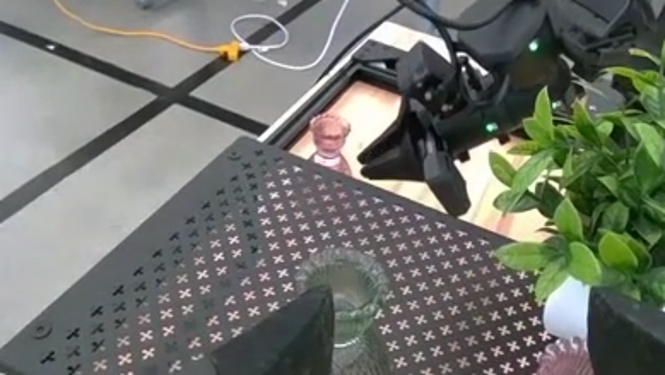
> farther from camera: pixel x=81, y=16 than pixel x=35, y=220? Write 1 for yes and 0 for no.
1
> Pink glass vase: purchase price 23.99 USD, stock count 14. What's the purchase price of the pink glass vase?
23.99 USD
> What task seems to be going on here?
Robot arms handling glass vases.
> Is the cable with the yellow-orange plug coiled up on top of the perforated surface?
No, it's lying on the floor.
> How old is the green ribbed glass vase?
Can't tell from the photo.
